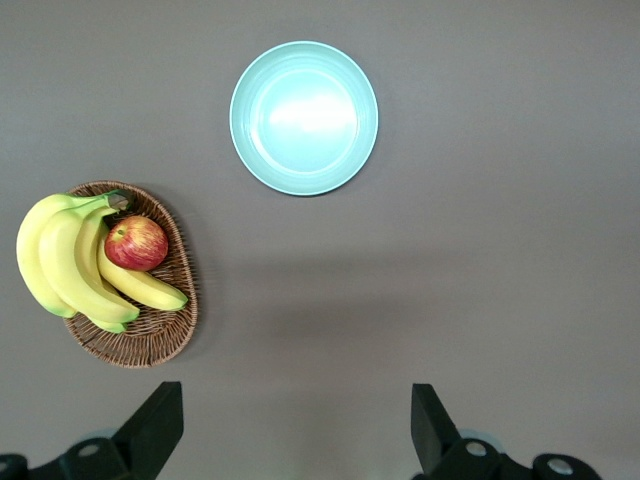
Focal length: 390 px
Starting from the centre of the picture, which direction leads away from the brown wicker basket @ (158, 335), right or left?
right

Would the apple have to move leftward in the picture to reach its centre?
no

